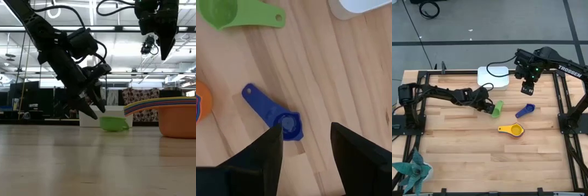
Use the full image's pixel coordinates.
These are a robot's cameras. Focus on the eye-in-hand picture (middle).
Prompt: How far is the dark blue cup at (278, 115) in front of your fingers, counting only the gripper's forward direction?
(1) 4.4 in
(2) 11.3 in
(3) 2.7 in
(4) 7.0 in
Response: (4)

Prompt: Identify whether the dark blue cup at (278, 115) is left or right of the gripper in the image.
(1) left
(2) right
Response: (1)

